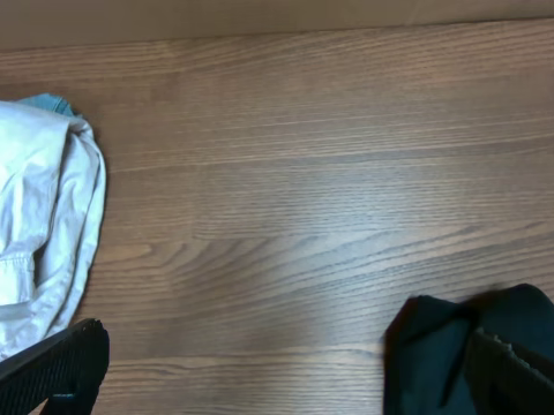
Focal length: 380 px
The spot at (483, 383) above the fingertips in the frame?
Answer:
No.
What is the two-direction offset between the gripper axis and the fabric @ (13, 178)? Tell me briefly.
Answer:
It's 10.2 inches to the left and 2.2 inches down.
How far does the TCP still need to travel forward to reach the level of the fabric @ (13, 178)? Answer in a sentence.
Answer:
The approach depth from the fingertips to the fabric @ (13, 178) is about 10.0 inches.
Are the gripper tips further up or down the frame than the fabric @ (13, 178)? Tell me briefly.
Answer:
The gripper tips are further down in the frame.
